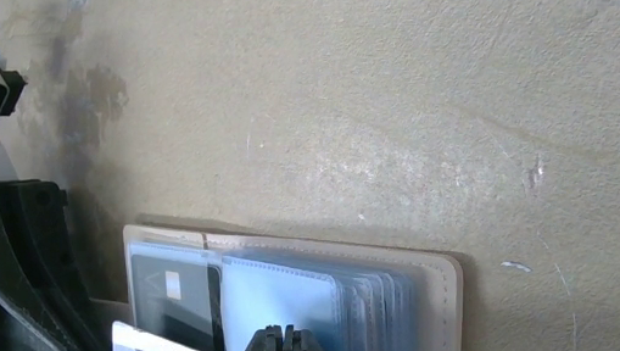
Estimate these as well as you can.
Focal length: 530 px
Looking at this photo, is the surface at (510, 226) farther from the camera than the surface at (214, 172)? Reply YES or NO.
NO
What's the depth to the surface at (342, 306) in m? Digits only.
0.143
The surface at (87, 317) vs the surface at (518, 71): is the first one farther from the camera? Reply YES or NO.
YES
